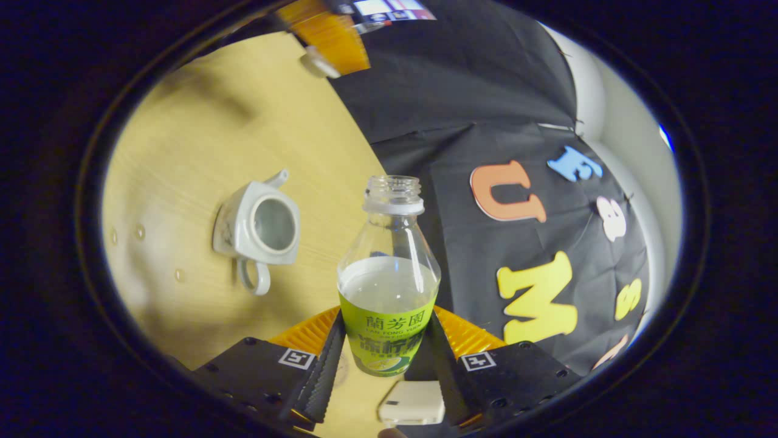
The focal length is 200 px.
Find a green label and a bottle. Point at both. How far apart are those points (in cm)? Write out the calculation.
Green label: at (385, 333), depth ≈ 10.0 cm
Bottle: at (387, 266), depth ≈ 9.4 cm
Gap across the image ≈ 4.5 cm
Depth gap = 10.0 − 9.4 = 0.6 cm
Distance = √(gap across the image² + depth gap²) = √(4.5² + 0.6²) = 4.5 cm
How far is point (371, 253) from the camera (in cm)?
9.6
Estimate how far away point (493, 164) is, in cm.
68.2
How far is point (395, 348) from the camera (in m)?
0.11
